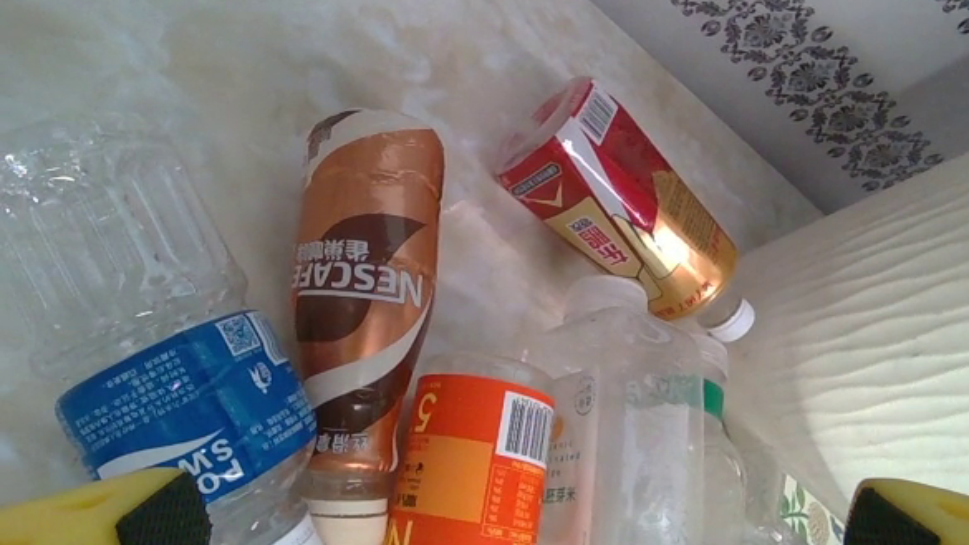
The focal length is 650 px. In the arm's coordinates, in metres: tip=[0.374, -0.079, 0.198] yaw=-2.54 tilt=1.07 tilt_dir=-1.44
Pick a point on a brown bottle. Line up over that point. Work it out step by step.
Brown bottle: pixel (365, 280)
Going straight down, the gripper lands at: (222, 538)
Gap right in the image ≈ 0.030 m
Gap up in the image ≈ 0.088 m
Image right, in the arm's axes = (cos(yaw), sin(yaw)) = (cos(-2.54), sin(-2.54)) = (-0.824, -0.566)
Image up, in the arm's axes = (-sin(yaw), cos(yaw)) = (0.566, -0.824)
Move = gap right × image right + gap up × image up = 0.030 × (-0.824, -0.566) + 0.088 × (0.566, -0.824) = (0.025, -0.089) m
Goal = tip + move = (0.374, -0.079) + (0.025, -0.089) = (0.399, -0.168) m
Distance to move = √(0.025² + (-0.089)²) = 0.092 m
Lined up already (within 0.02 m)? 0.092 ≥ 0.02, so no
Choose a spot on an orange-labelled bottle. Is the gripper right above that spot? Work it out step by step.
Orange-labelled bottle: pixel (471, 479)
Going straight down, the gripper lands at: (222, 538)
Gap right in the image ≈ 0.079 m
Gap up in the image ≈ 0.023 m
Image right, in the arm's axes = (cos(yaw), sin(yaw)) = (cos(-2.54), sin(-2.54)) = (-0.824, -0.566)
Image up, in the arm's axes = (-sin(yaw), cos(yaw)) = (0.566, -0.824)
Move = gap right × image right + gap up × image up = 0.079 × (-0.824, -0.566) + 0.023 × (0.566, -0.824) = (-0.052, -0.064) m
Goal = tip + move = (0.374, -0.079) + (-0.052, -0.064) = (0.322, -0.143) m
Distance to move = √((-0.052)² + (-0.064)²) = 0.082 m
Lined up (within 0.02 m)? 0.082 ≥ 0.02, so no
